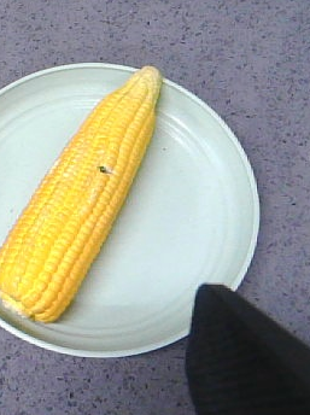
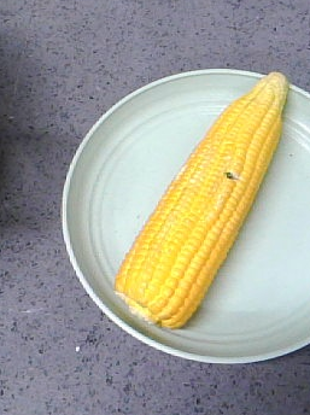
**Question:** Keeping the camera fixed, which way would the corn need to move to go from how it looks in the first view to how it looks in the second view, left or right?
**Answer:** right

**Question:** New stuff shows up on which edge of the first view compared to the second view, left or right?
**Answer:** right

